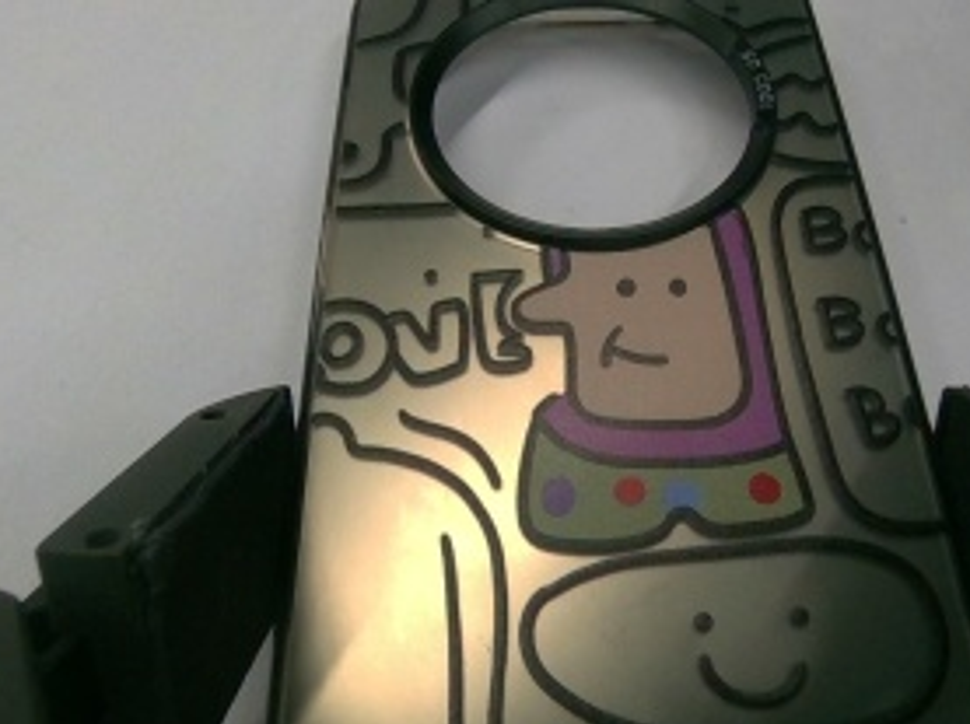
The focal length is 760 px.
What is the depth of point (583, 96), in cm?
13.4
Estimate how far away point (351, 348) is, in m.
0.089
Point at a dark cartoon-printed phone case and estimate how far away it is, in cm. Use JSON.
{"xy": [632, 638], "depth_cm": 8.3}
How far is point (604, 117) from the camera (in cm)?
13.2
